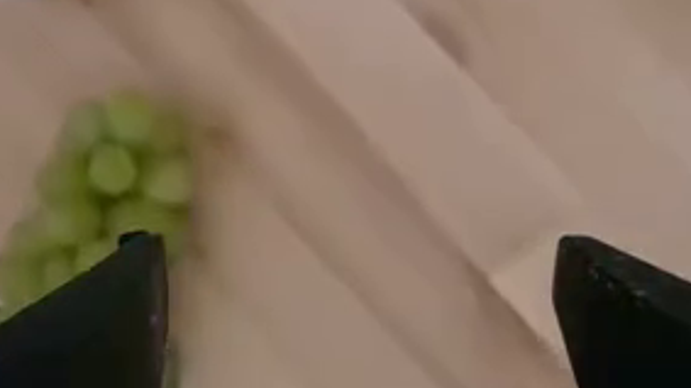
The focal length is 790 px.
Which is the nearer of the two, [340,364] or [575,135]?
[575,135]

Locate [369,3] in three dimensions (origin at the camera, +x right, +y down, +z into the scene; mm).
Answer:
(8, -65, 268)

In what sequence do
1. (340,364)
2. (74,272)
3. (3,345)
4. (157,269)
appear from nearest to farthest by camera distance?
(3,345), (157,269), (74,272), (340,364)

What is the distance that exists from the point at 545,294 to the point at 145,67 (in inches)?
6.78

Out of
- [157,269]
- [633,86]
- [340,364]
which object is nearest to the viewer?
[157,269]

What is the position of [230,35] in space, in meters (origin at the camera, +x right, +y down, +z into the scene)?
(-0.043, -0.059, 0.287)

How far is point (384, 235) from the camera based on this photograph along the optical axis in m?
0.30

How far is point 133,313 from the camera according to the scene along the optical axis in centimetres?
8.6

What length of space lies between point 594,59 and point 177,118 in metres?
0.15

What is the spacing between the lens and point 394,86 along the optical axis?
0.28 m

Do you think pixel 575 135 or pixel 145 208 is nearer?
pixel 575 135

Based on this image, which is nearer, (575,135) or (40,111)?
(575,135)

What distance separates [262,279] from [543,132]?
126 millimetres

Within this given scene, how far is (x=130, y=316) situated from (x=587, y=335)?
5.5cm

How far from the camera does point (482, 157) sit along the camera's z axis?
276 millimetres

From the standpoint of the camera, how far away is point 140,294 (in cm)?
8.7

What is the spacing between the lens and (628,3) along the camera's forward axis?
24.5cm

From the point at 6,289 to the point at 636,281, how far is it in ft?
0.91

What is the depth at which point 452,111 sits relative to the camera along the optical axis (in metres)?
0.27

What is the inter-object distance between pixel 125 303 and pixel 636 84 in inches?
8.25

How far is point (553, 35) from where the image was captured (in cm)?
25.4

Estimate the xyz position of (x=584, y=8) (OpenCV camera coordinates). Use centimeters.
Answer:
(7.5, -5.8, 24.9)

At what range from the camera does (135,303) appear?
87 millimetres
